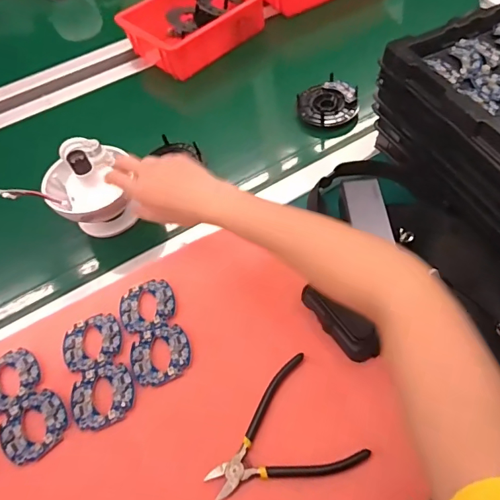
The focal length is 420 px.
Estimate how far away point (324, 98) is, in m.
0.68
